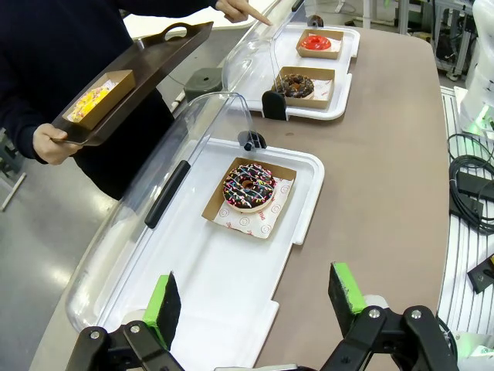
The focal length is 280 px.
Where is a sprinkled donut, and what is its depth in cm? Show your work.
Location: (249, 185)
Endpoints: (228, 176), (270, 200)
Apparent size = √((270 − 228)² + (200 − 176)²) = 48 px
Actual size ≈ 9.1 cm
Depth = focal length × actual size / apparent size = 280 × 9.1 / 48 = 53.1 cm
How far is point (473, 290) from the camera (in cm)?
45.0
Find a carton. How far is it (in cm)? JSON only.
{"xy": [124, 79], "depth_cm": 44.7}
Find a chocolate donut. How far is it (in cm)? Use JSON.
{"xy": [296, 85], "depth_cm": 64.2}
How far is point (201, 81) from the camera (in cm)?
72.2
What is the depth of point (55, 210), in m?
1.890
